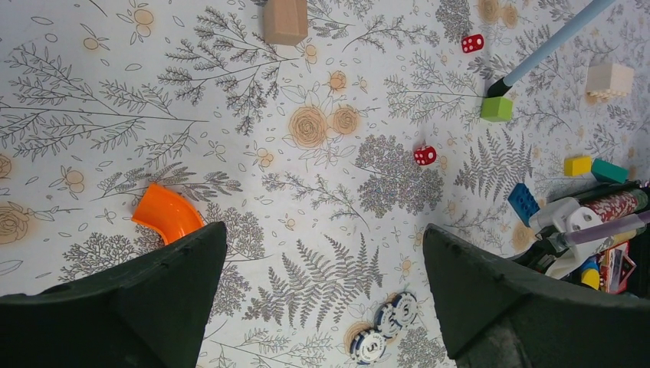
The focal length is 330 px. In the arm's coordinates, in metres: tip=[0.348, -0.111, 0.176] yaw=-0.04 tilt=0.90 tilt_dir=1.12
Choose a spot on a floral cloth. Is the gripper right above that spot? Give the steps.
Floral cloth: at (152, 96)
Spot straight below the gripper: (240, 196)
Error right in the image ≈ -0.068 m
Error up in the image ≈ 0.082 m
Image right, in the arm's axes = (cos(yaw), sin(yaw)) = (cos(-0.04), sin(-0.04)) = (0.999, -0.040)
Image up, in the arm's axes = (-sin(yaw), cos(yaw)) = (0.040, 0.999)
Move = error right · image right + error up · image up = -0.068 · (0.999, -0.040) + 0.082 · (0.040, 0.999) = (-0.065, 0.085) m
Target = tip + move = (0.348, -0.111) + (-0.065, 0.085) = (0.283, -0.026) m
Distance to move = √((-0.065)² + 0.085²) = 0.107 m
Lined up (within 0.02 m)? 0.107 ≥ 0.02, so no
